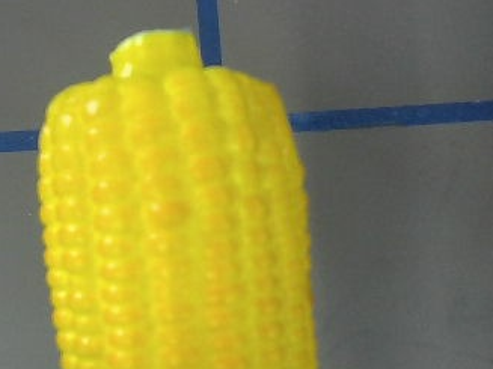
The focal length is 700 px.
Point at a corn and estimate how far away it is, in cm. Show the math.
Position in the image: (169, 170)
Edges: (56, 325), (310, 310)
Apparent size = √((310 − 56)² + (325 − 310)²) = 254 px
Physical size ≈ 4.6 cm
Depth = focal length × physical size / apparent size = 700 × 4.6 / 254 = 12.7 cm
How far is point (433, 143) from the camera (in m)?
0.34
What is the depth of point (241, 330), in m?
0.12
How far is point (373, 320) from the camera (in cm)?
33.3
